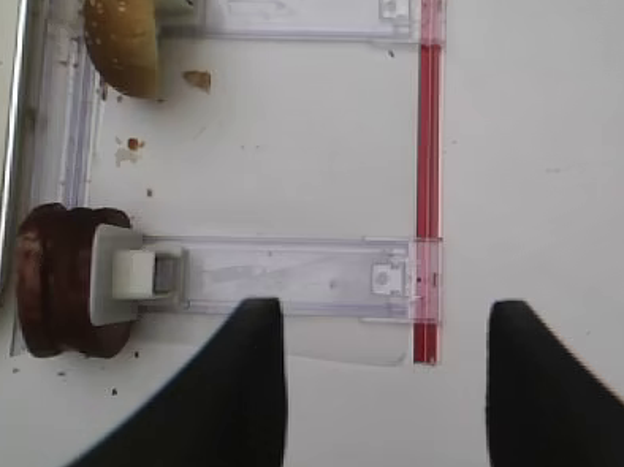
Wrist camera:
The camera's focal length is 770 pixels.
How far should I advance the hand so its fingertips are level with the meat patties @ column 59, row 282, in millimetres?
161
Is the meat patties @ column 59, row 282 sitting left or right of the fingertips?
left
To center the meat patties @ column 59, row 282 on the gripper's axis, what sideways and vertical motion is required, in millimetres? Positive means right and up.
(-125, -84)
